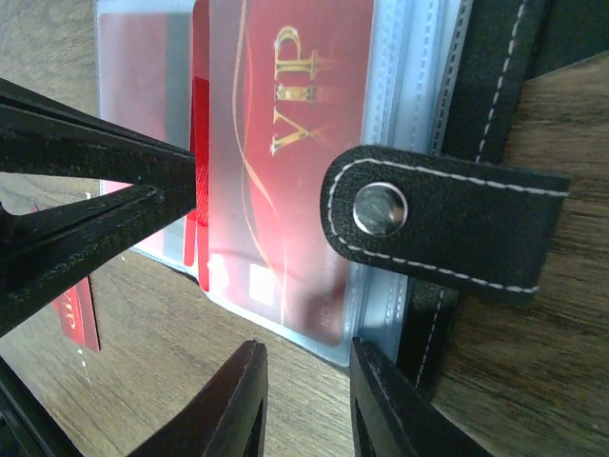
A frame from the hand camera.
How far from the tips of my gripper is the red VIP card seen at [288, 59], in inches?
About 2.9 in.

